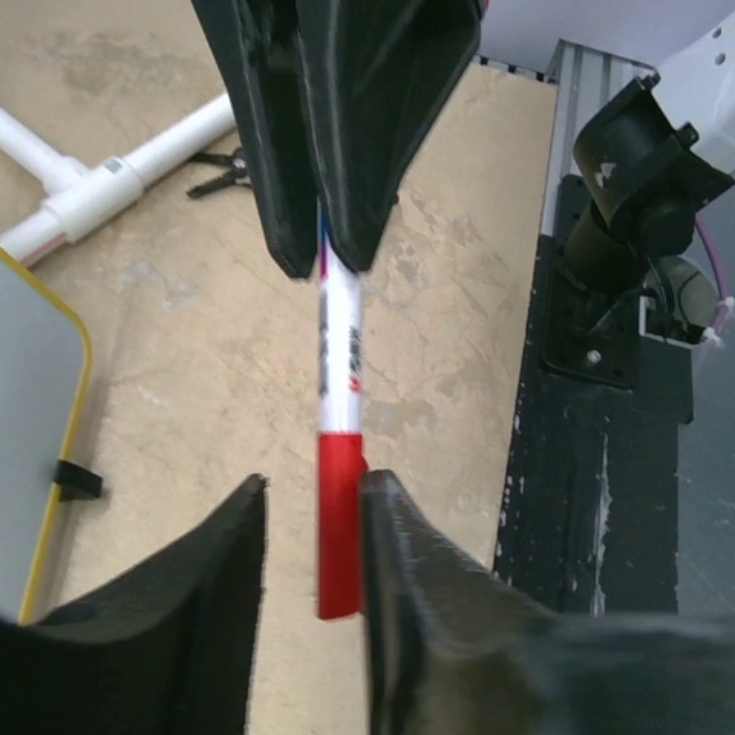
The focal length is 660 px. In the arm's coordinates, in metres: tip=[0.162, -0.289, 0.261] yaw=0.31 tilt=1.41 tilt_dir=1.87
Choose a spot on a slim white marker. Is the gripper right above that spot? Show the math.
Slim white marker: pixel (337, 362)
Where the gripper would land: (322, 481)
Error right in the image ≈ 0.002 m
Error up in the image ≈ 0.022 m
Image right, in the arm's axes = (cos(yaw), sin(yaw)) = (cos(0.31), sin(0.31)) = (0.952, 0.305)
Image up, in the arm's axes = (-sin(yaw), cos(yaw)) = (-0.305, 0.952)
Move = error right × image right + error up × image up = 0.002 × (0.952, 0.305) + 0.022 × (-0.305, 0.952) = (-0.005, 0.022) m
New position = tip + move = (0.162, -0.289) + (-0.005, 0.022) = (0.157, -0.267) m
Distance to move = √((-0.005)² + 0.022²) = 0.023 m
Lined up (within 0.02 m)? 0.023 ≥ 0.02, so no
